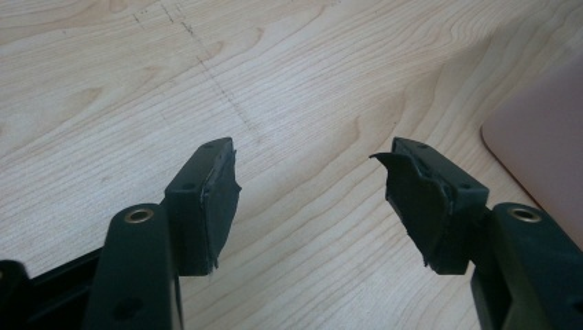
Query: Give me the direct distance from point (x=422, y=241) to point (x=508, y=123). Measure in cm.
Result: Roughly 17.0 cm
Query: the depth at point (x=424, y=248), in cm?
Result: Roughly 8.7 cm
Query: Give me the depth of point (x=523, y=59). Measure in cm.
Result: Roughly 28.3 cm
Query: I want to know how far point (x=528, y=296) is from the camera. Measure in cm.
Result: Roughly 5.2 cm
